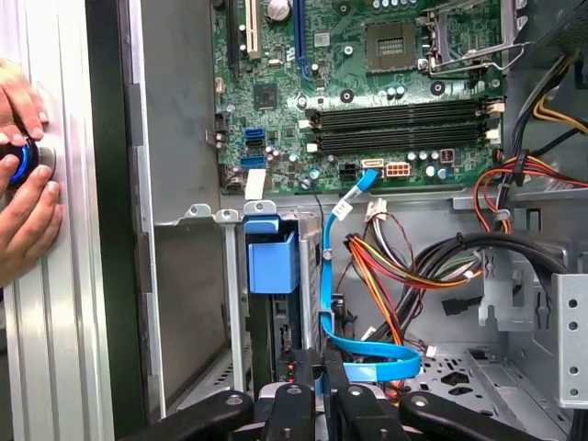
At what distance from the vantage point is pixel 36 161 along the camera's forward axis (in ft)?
1.214

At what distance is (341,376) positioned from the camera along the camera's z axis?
0.420 ft

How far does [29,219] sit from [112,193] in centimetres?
25.2

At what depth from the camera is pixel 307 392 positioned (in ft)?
0.376

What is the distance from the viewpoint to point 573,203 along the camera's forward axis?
7.90 inches

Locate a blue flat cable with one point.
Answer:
(363, 353)

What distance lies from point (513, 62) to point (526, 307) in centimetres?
18.7

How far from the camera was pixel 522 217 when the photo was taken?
0.266m

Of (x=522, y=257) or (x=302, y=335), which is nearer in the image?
(x=302, y=335)

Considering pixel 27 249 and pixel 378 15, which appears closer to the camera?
pixel 378 15

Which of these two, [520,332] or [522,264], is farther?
[520,332]

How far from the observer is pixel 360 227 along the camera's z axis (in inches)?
12.79

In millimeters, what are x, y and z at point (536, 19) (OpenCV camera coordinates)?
(168, -143, 250)

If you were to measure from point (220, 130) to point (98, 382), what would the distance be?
0.996 ft

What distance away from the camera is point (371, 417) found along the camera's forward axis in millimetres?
97

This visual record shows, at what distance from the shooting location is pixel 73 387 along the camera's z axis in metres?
0.397

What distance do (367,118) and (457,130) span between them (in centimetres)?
7.3

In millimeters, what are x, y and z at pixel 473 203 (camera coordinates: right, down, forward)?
(149, -18, 301)
